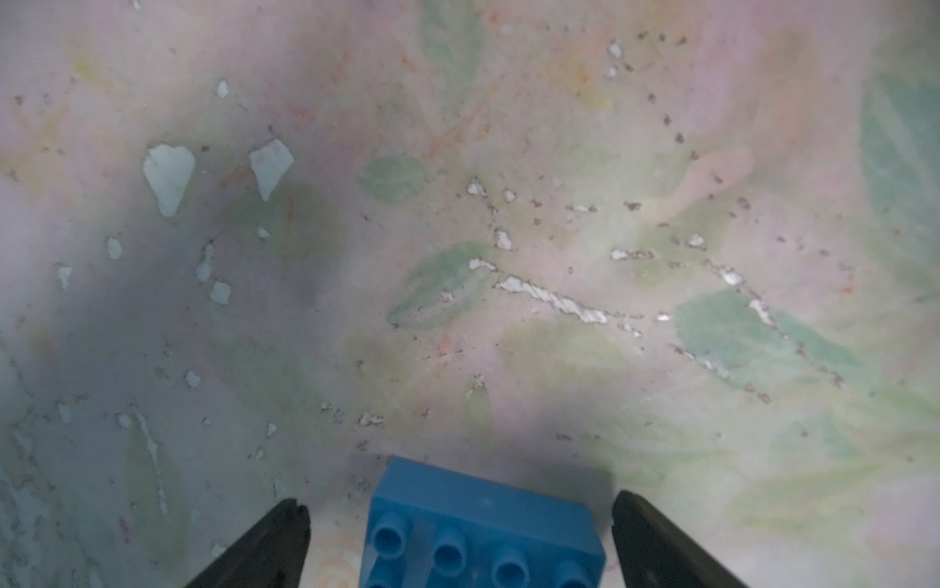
Tell me how far the end effector's fingertips are from the light blue brick at (483, 530). -> 12mm
